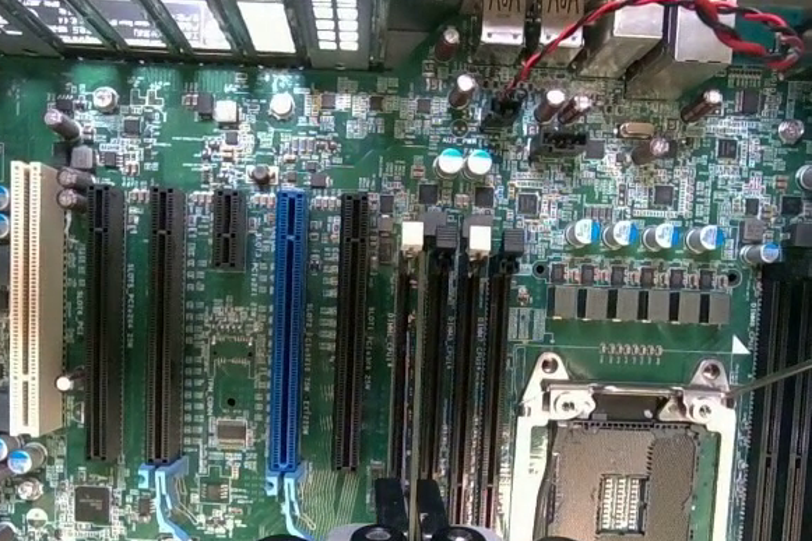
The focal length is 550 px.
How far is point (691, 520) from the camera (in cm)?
19.0
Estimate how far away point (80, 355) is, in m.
0.19
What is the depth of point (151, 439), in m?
0.18
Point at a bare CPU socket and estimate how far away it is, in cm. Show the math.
Pixel: (622, 480)
Endpoints: (513, 459), (729, 475)
Size in the image = √((729 − 513)² + (475 − 459)²) = 217 px
Actual size ≈ 7.6 cm
Distance = focal length × actual size / size in the image = 550 × 7.6 / 217 = 19.3 cm
